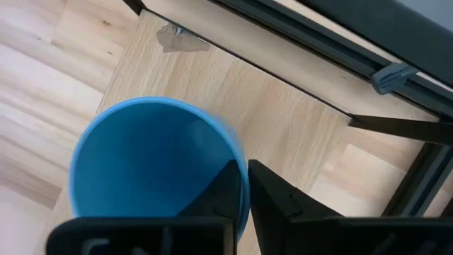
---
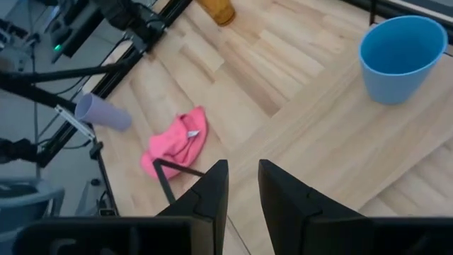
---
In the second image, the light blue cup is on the right.
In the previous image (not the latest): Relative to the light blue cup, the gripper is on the right.
